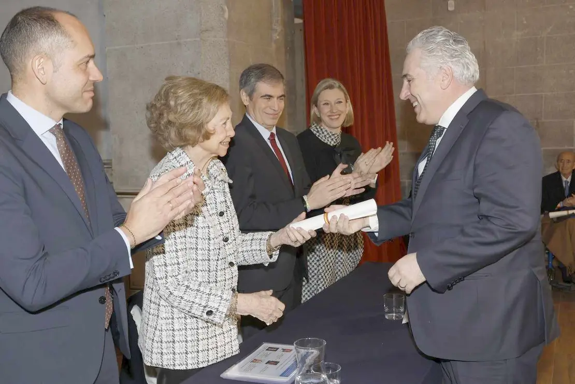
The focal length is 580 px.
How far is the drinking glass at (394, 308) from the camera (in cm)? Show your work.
Opposite edges: (394, 292), (394, 320)
Physical span ~ 11.4 cm
Apparent span = 320 - 292 = 28 px
Depth = focal length * physical span / apparent span = 580 * 11.4 / 28 = 236.1 cm
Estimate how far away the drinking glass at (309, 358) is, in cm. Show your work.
Opposite edges: (305, 337), (305, 372)
Physical span ~ 10.2 cm
Apparent span = 372 - 337 = 35 px
Depth = focal length * physical span / apparent span = 580 * 10.2 / 35 = 169.0 cm
